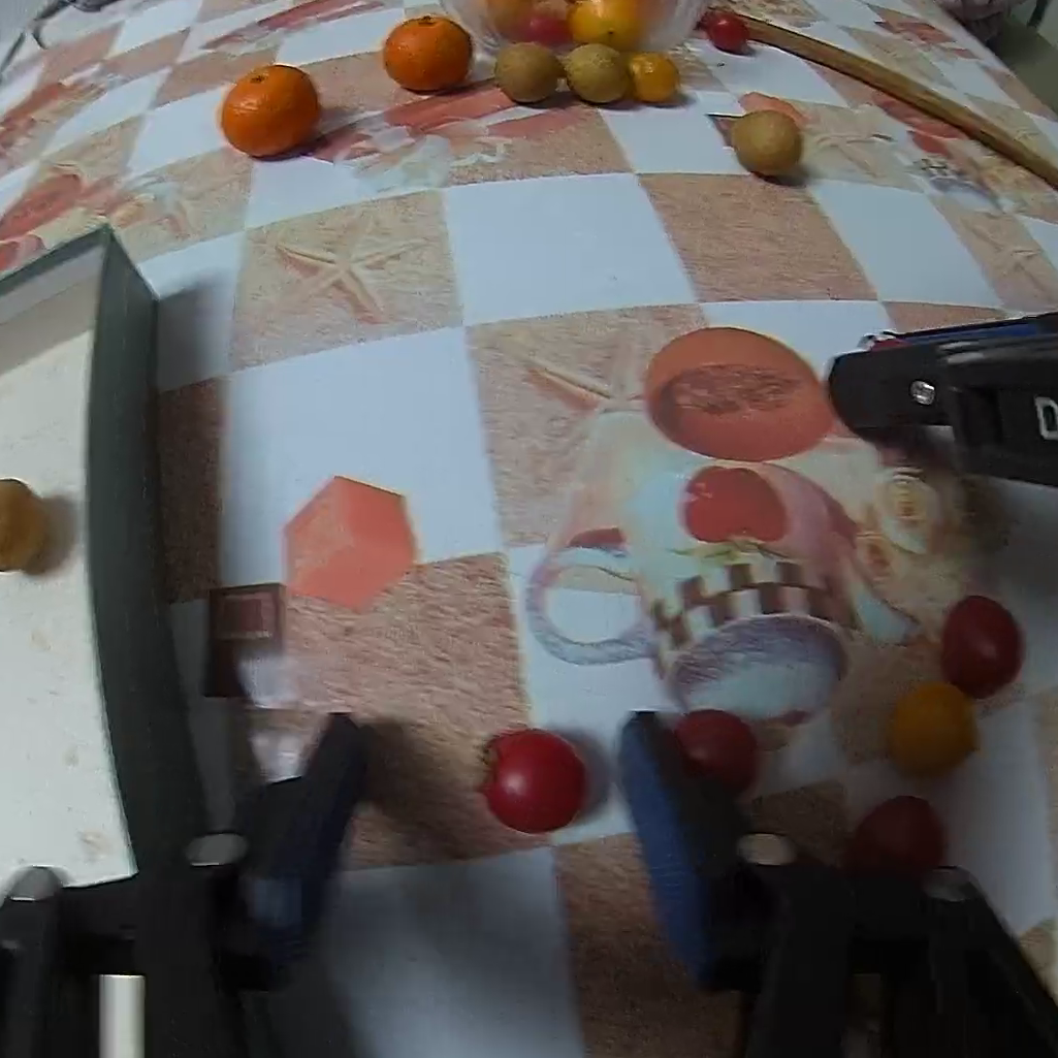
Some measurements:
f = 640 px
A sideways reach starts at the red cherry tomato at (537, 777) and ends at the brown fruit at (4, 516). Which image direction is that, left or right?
left
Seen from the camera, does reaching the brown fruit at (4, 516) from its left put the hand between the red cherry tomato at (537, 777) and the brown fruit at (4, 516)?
no
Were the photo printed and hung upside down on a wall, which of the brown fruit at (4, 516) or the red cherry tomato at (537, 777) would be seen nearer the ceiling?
the red cherry tomato
